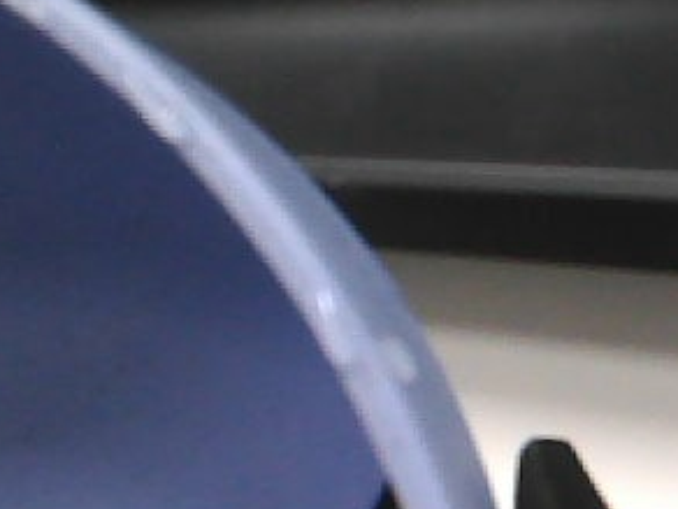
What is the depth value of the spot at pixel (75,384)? ~0.155 meters
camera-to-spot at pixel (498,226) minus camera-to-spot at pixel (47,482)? ~0.170 meters
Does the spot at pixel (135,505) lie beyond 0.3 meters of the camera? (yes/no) no
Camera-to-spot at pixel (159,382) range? ~0.151 meters
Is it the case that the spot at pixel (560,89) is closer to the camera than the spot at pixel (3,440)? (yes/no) no
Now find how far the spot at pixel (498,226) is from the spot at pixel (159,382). ~0.190 meters
